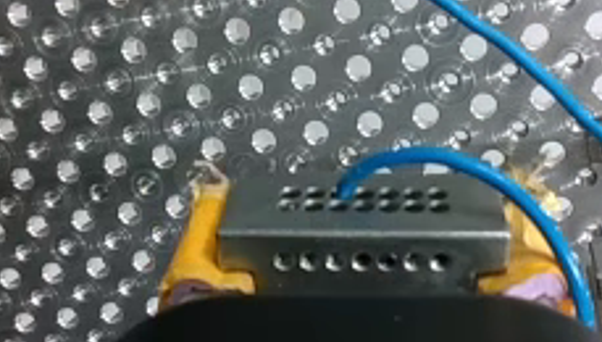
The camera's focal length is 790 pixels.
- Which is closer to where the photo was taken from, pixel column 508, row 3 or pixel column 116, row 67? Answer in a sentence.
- Pixel column 508, row 3 is the nearer one.
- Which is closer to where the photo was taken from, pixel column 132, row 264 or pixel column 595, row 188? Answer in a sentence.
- Pixel column 595, row 188 is the nearer one.
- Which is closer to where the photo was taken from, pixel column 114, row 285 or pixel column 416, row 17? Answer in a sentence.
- Pixel column 416, row 17 is the nearer one.
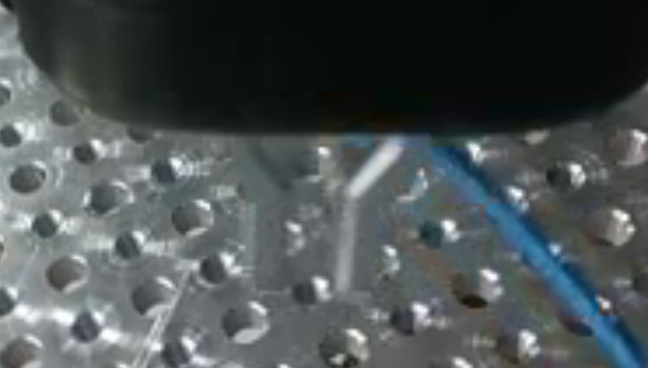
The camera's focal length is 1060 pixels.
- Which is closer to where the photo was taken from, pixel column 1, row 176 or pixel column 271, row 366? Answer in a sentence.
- Pixel column 271, row 366 is the nearer one.
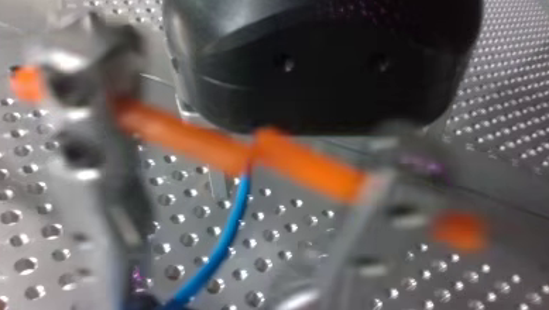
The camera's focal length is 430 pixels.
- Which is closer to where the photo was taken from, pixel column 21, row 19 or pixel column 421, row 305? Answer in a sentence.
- Pixel column 421, row 305 is the nearer one.
